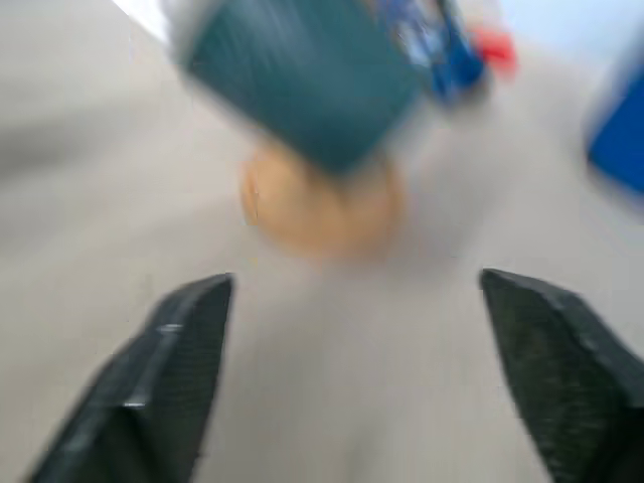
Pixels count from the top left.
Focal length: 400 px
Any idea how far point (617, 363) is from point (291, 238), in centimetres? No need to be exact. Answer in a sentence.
Point (617, 363) and point (291, 238) sit about 21 cm from each other.
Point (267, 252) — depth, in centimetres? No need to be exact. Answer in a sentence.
The estimated depth of point (267, 252) from the camera is 25 cm.
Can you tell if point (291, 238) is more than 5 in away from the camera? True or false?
True.
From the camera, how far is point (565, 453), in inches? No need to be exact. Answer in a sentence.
The camera is separated from point (565, 453) by 3 in.
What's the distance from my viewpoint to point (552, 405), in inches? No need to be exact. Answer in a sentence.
Looking through the camera, point (552, 405) is about 3 in away.
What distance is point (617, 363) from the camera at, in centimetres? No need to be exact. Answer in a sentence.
Measured from the camera, point (617, 363) is 6 cm away.
